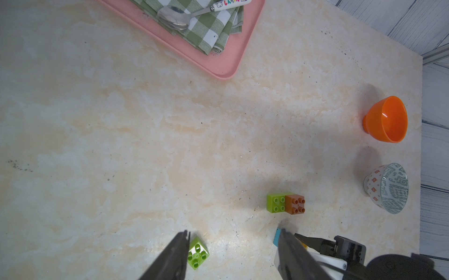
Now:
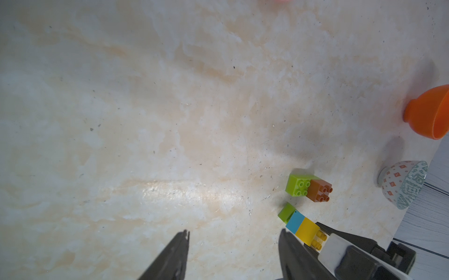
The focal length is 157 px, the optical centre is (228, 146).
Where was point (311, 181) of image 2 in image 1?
[286, 196]
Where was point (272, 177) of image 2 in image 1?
[250, 199]
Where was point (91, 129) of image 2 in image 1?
[108, 179]
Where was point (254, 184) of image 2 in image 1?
[235, 207]
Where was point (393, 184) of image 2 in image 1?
[374, 189]
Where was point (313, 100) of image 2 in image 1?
[270, 132]
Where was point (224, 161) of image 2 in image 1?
[205, 190]
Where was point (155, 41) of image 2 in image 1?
[147, 118]
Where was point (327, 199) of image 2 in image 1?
[302, 210]
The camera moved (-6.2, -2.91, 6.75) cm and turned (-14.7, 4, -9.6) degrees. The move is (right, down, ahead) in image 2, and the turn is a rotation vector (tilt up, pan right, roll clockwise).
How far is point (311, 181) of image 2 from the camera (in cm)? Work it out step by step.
In image 1: (286, 196)
Lens distortion: small
With the camera's turn undone = (286, 196) rotated by (14.7, -4, 9.6) degrees = (266, 161)
Parallax in x = 266 - 311 = -45 px
Pixels from centre = 266 - 228 = 38 px
Depth = (focal length × move right - pixels from centre × move ahead) / parallax = (157 × (-6.2) - 38 × 6.75) / (-45) = (-973.4 - 256.5) / (-45) = -1229.9 / (-45) = 27.3 cm
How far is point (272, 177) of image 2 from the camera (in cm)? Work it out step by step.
In image 1: (250, 199)
Lens distortion: small
With the camera's turn undone = (250, 199) rotated by (14.7, -4, 9.6) degrees = (233, 159)
Parallax in x = 233 - 272 = -39 px
Pixels from centre = 233 - 228 = 5 px
Depth = (focal length × move right - pixels from centre × move ahead) / parallax = (157 × (-6.2) - 5 × 6.75) / (-39) = (-973.4 - 33.75) / (-39) = -1007.15 / (-39) = 25.8 cm
